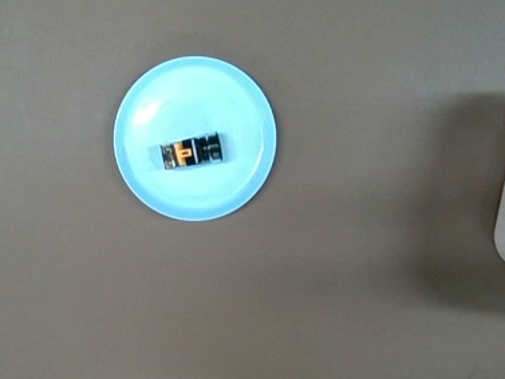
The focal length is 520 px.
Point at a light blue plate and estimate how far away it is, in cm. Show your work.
Position in the image: (190, 98)
Edge pixels: (194, 56), (194, 220)
Apparent span = 220 − 56 = 164 px
True span ≈ 18.5 cm
Depth = focal length × true span / apparent span = 520 × 18.5 / 164 = 58.7 cm
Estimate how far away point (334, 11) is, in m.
0.579
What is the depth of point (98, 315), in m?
0.647
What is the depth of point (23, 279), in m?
0.643
